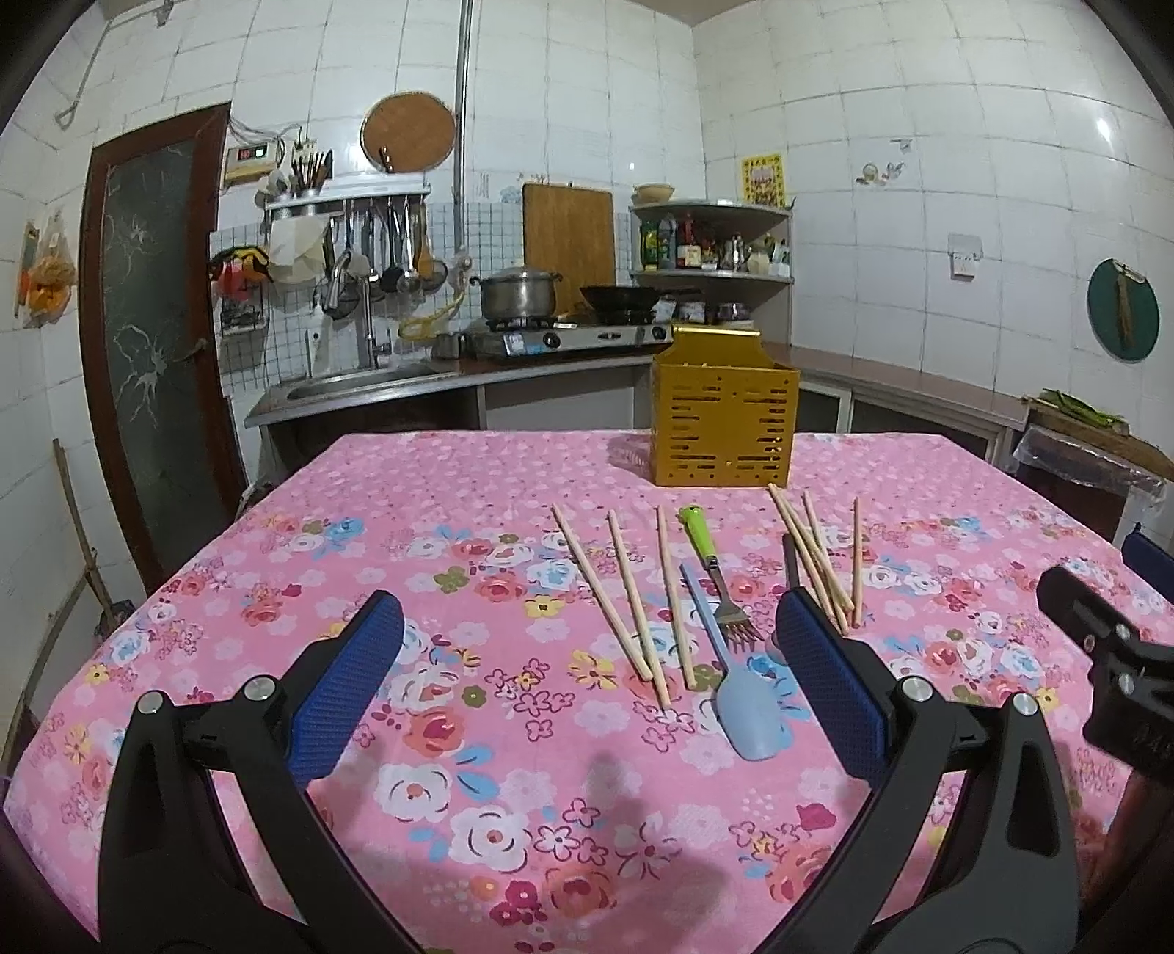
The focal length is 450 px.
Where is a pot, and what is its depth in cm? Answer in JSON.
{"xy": [515, 293], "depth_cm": 132.9}
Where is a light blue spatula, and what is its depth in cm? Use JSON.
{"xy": [743, 704], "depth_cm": 20.7}
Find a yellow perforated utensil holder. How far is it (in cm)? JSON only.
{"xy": [723, 402], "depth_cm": 44.8}
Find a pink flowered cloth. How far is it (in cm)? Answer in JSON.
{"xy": [515, 796], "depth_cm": 16.1}
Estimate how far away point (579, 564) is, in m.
0.342
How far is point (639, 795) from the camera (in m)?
0.161
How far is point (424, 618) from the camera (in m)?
0.276
